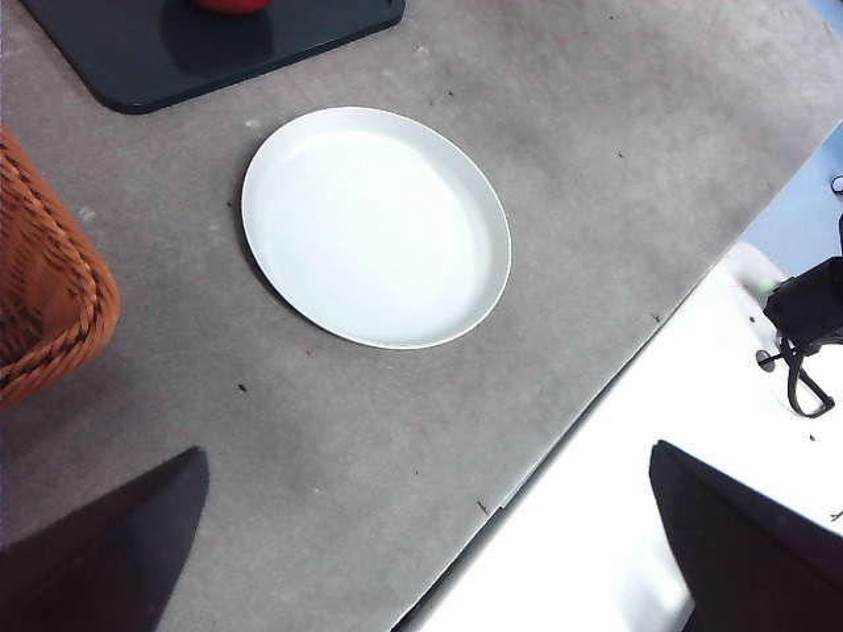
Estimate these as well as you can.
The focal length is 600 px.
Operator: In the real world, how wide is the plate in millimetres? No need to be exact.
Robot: 190 millimeters
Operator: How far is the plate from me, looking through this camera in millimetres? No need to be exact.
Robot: 417 millimeters
